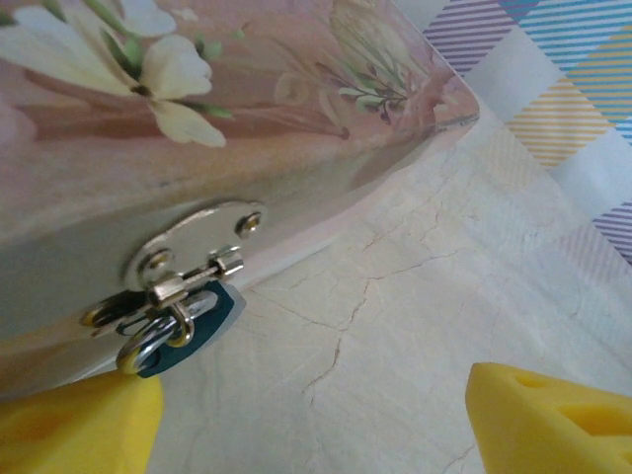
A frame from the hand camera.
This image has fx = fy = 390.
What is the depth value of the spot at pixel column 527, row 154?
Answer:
It's about 18.4 in away.
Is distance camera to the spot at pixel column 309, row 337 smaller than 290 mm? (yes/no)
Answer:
Yes
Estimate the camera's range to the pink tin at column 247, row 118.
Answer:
Approximately 2.6 in.
